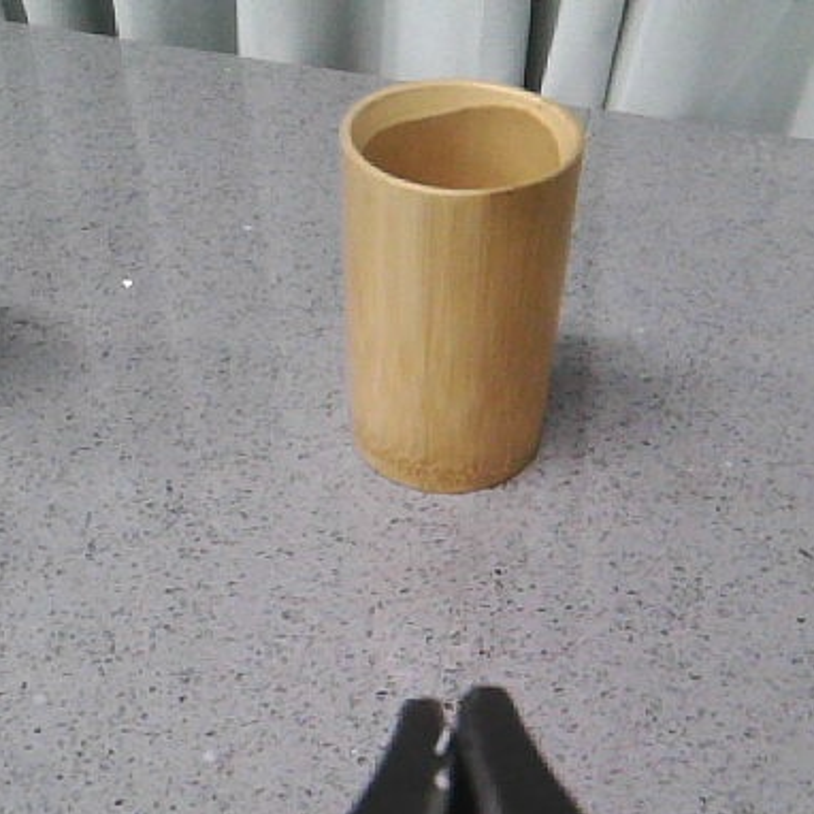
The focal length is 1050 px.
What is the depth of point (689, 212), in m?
0.57
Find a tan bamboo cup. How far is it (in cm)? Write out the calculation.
Pixel: (459, 169)
Edges: (462, 82), (462, 491)
Apparent span = 491 - 82 = 409 px
Physical span ~ 14.8 cm
Distance from the camera = focal length * physical span / apparent span = 1050 * 14.8 / 409 = 38.0 cm
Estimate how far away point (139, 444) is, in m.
0.42
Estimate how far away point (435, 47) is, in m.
0.67
